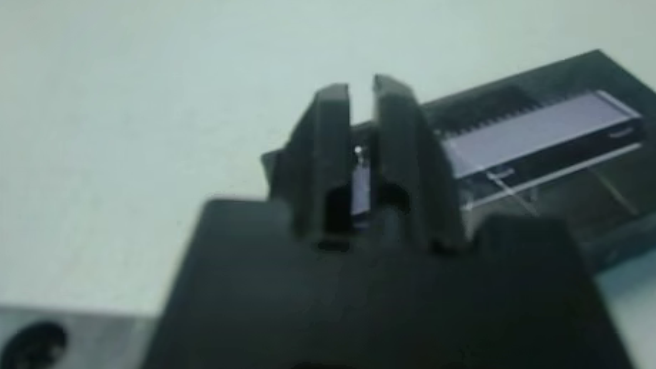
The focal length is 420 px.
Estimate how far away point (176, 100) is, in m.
0.158
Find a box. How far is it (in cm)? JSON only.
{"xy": [571, 138], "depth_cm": 11.3}
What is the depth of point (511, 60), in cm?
16.5
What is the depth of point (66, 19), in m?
0.200
